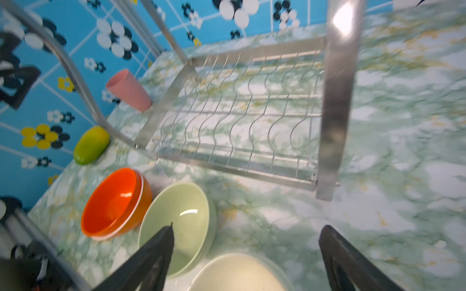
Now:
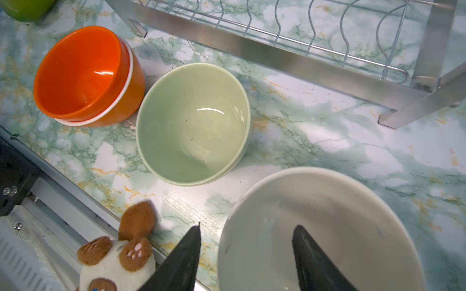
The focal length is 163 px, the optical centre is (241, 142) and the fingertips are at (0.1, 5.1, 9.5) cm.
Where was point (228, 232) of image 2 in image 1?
out of view
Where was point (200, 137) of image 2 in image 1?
[180, 234]
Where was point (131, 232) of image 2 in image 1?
out of view
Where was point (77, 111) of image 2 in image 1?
[105, 228]
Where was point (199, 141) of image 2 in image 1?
[180, 238]
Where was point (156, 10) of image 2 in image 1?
[158, 152]
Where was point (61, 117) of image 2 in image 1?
[93, 234]
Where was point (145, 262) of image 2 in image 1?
out of view
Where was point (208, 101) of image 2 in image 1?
[186, 207]
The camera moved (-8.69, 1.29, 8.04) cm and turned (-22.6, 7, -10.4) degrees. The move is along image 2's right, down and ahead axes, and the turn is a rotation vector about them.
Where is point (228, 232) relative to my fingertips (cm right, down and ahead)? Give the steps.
Match in image 1: out of view, so can't triangulate
Depth ~ 11.4 cm
Right of the camera ~ -0.9 cm
Down from the camera ~ 5.9 cm
Offset = (right, down, depth) - fingertips = (-0.9, 5.9, 11.4) - (0.1, 5.1, 9.5) = (-1.0, 0.8, 1.9) cm
Between the fingers? maybe
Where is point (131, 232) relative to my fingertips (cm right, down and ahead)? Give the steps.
Match in image 1: out of view, so can't triangulate
Depth ~ 18.4 cm
Right of the camera ~ -12.5 cm
Down from the camera ~ 9.5 cm
Offset = (right, down, depth) - fingertips = (-12.5, 9.5, 18.4) - (0.1, 5.1, 9.5) = (-12.6, 4.4, 8.9) cm
Between the fingers? no
